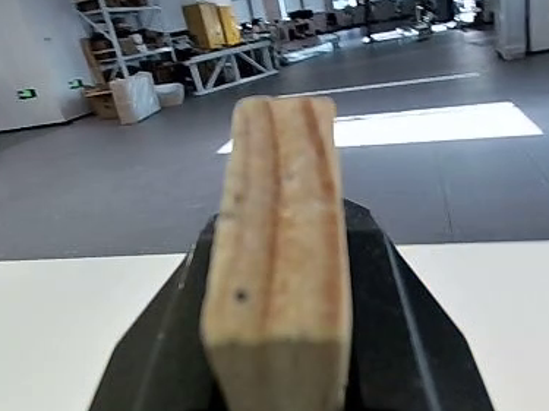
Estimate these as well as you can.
Identify whichever of pixel (38, 274) and pixel (450, 357) lies farther from the camera.
1) pixel (38, 274)
2) pixel (450, 357)
1

Depth to pixel (371, 281), please.
1) 0.07m
2) 0.11m
1

how far away is pixel (482, 391) from the camera in this shot
1) 0.34m
2) 0.06m
3) 0.10m
4) 0.19m
2

How far is it from pixel (38, 274) over to pixel (371, 281)?
1) 0.34m
2) 0.56m
2

Estimate the camera's range to pixel (287, 183).
1) 0.07m
2) 0.01m
3) 0.02m
4) 0.03m
1

Range to pixel (224, 202)?
1) 0.07m
2) 0.03m
3) 0.04m
4) 0.11m
1

